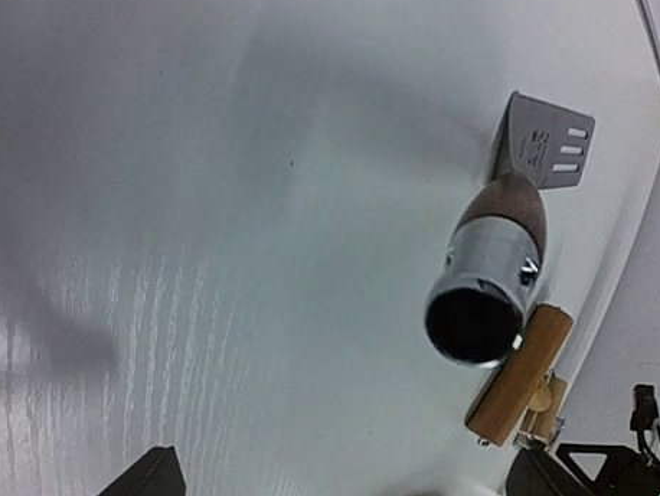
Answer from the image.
### distance gripper fingertips→the wooden roller at 506,398 (inches)?
9.9 inches

